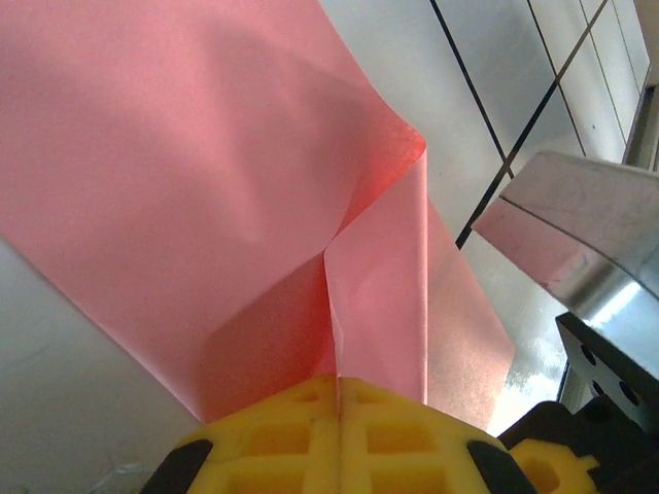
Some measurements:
distance from camera to the sheet at (310, 206): 4 in
true distance the sheet at (310, 206) to the surface at (223, 247): 1 in
the surface at (223, 247) depth value: 3 in
camera range to the surface at (317, 362): 4 in
the surface at (335, 218) vs the surface at (301, 440) farther: the surface at (335, 218)
d_depth(the surface at (493, 368), the surface at (300, 32)): 2 in
the surface at (424, 467) distance from viewpoint: 2 in
the surface at (317, 362) to the surface at (493, 368) dist: 3 in
